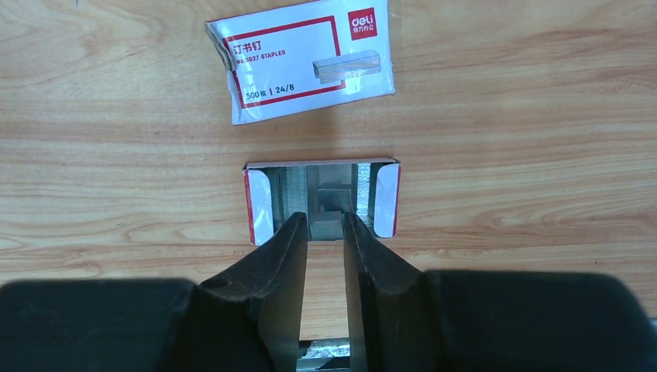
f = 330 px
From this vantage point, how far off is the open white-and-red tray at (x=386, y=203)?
15.5 cm.

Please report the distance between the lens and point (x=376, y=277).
7.7 cm.

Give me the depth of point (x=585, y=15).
14.1 cm.

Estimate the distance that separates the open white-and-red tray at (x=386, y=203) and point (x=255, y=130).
6.9 cm.

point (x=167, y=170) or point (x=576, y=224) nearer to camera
Point (x=167, y=170).

